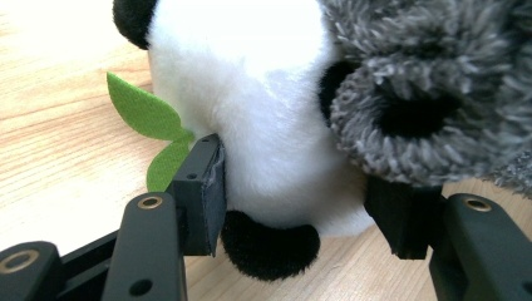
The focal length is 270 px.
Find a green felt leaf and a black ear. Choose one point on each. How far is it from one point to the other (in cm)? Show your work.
Green felt leaf: pixel (167, 161), depth ≈ 12.4 cm
Black ear: pixel (272, 253), depth ≈ 8.2 cm
Gap in the image plane ≈ 5.4 cm
Depth gap = 12.4 - 8.2 = 4.2 cm
Straight-line distance = sqrt(gap in the image plane^2 + depth gap^2) = sqrt(5.4^2 + 4.2^2) = 6.8 cm
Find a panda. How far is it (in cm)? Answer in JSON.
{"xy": [250, 70], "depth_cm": 7.6}
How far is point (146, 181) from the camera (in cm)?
13.6
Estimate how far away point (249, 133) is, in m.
0.08
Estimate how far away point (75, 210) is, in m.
0.12
